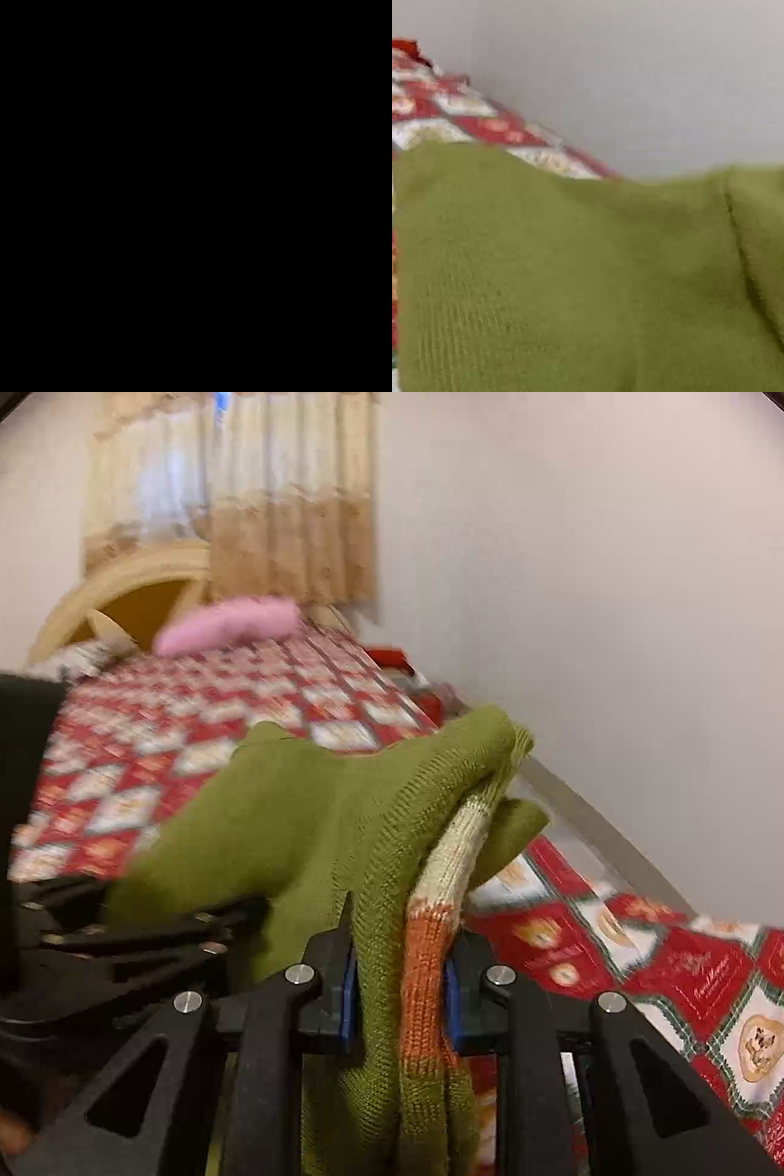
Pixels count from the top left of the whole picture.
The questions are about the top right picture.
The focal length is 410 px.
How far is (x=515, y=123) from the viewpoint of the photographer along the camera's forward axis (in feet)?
1.74

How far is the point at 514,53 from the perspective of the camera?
1.73 m

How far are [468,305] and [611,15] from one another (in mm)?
1379

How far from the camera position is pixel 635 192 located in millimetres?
161

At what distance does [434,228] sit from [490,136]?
1.079 feet

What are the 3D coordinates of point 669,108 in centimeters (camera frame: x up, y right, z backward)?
(28.6, 25.8, -127.3)

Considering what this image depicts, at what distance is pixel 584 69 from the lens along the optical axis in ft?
4.86

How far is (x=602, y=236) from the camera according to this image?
14.5 centimetres

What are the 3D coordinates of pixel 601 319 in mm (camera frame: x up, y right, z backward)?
(-36, 4, -116)

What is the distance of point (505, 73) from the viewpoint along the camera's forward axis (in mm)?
1814

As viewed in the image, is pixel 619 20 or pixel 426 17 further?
pixel 426 17

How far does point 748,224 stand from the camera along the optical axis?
0.467 feet

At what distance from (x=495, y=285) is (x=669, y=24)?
4.052 ft

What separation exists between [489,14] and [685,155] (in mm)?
1153

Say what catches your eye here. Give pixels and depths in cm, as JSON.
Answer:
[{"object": "green knit sweater", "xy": [553, 286], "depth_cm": 11.8}]

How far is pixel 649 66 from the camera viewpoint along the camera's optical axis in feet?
4.19

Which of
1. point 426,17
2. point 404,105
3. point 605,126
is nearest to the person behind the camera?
point 404,105

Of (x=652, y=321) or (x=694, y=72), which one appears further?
(x=694, y=72)
